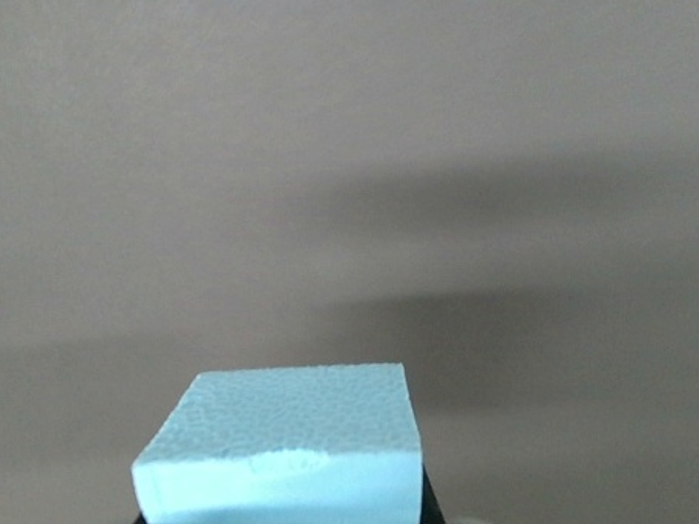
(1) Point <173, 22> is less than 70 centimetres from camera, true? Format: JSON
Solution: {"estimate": true}
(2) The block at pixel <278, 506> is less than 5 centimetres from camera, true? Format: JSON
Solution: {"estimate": false}
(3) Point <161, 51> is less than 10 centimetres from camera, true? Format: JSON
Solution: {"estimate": false}
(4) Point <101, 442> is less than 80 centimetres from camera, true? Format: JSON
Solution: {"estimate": true}
